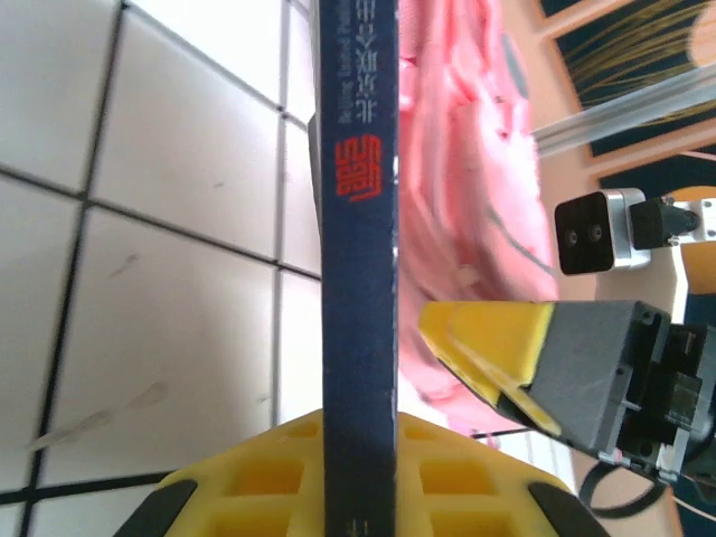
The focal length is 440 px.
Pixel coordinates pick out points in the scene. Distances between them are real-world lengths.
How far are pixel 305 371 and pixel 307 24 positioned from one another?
0.245m

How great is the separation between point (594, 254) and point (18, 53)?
26.5 centimetres

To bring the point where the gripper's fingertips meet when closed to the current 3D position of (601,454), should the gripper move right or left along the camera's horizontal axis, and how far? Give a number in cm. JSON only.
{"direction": "right", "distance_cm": 9.1}

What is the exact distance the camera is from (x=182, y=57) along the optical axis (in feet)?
0.715

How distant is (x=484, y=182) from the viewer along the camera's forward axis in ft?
0.972

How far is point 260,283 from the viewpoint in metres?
0.228

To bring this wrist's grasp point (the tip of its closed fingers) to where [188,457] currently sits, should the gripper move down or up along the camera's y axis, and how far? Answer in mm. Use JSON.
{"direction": "down", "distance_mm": 41}

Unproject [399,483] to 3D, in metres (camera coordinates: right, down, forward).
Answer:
(0.006, 0.031, 0.063)

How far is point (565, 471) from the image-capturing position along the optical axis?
1.978 feet

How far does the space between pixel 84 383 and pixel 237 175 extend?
0.124 meters

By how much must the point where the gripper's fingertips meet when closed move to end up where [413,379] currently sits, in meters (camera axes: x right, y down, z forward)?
(0.040, 0.043, 0.222)

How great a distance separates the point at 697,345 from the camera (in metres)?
0.171

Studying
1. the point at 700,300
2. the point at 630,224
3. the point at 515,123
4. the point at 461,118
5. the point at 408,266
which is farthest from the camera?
the point at 700,300

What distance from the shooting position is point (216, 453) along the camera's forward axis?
187mm

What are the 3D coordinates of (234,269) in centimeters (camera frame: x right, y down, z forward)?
(-5.9, -0.1, 21.7)

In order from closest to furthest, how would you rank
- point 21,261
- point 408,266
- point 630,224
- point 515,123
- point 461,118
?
point 21,261 < point 630,224 < point 408,266 < point 461,118 < point 515,123

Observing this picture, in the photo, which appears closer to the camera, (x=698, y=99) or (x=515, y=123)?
(x=515, y=123)

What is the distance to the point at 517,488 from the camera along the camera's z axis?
63 millimetres

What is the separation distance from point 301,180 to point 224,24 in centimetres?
9.6

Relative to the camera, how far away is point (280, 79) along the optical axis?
0.278 m

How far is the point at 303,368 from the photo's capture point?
9.45 inches

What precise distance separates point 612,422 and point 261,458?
5.82 inches

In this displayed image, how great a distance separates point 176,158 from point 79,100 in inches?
1.68

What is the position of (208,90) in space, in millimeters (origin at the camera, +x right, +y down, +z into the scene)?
(-76, -94, 227)

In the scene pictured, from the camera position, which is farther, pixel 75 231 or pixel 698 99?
pixel 698 99

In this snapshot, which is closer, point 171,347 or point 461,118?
point 171,347

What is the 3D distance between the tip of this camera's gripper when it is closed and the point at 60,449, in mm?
111
